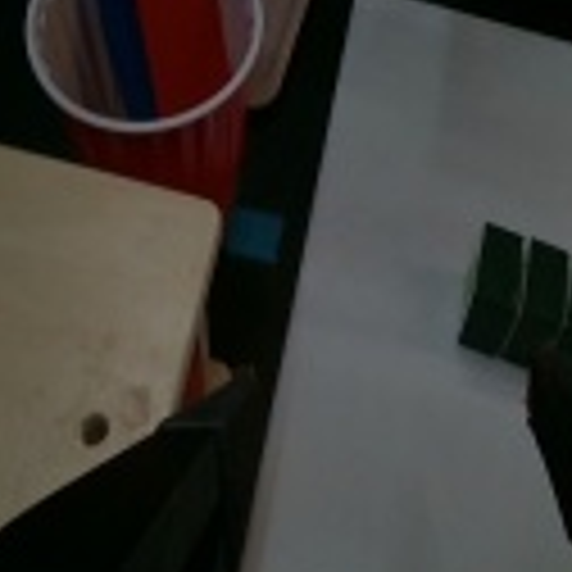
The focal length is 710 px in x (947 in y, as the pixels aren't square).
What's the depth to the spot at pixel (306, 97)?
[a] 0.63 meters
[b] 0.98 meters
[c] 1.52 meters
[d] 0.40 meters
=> [d] 0.40 meters
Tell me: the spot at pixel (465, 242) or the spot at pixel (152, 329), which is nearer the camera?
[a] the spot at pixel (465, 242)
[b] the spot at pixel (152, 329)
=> [b] the spot at pixel (152, 329)
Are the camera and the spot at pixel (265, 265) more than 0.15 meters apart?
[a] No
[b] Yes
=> [b] Yes
